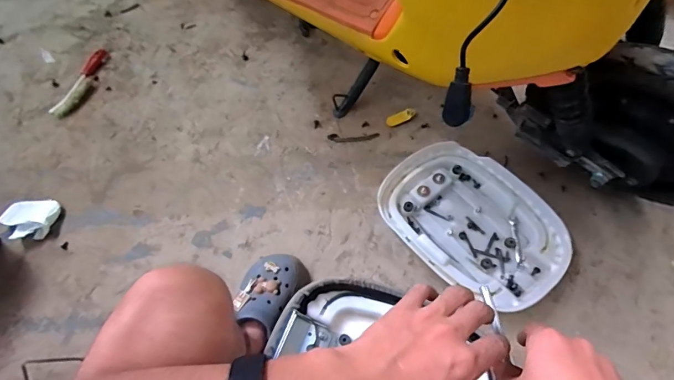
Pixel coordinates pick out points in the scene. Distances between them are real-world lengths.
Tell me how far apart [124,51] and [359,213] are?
78.5 cm

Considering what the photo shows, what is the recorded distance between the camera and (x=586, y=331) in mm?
701

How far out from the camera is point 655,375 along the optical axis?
0.663m

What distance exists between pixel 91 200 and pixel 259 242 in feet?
1.224

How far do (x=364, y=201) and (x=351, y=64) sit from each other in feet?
1.344

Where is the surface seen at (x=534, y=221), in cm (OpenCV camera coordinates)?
(38.3, 6.2, 78.0)

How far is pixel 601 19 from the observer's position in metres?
0.402

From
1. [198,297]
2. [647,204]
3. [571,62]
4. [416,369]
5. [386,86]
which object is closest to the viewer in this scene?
[416,369]

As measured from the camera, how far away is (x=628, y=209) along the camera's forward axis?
2.668ft

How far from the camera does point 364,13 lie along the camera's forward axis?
79.1 cm

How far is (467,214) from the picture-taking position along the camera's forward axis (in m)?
0.815

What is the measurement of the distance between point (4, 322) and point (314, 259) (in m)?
0.563

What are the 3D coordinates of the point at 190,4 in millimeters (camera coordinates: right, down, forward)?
(-432, -546, 1184)

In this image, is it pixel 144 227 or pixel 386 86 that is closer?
pixel 144 227

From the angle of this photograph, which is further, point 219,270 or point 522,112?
point 219,270

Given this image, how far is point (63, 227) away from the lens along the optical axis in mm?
818

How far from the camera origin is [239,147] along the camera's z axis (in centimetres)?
92.7

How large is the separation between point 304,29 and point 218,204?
569mm

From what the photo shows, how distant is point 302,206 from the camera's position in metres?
0.854

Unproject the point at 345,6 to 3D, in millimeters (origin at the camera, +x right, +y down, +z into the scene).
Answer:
(18, -377, 825)

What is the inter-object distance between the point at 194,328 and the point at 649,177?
2.315 feet

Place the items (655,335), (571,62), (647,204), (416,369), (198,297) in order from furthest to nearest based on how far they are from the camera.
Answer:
(647,204)
(655,335)
(571,62)
(198,297)
(416,369)
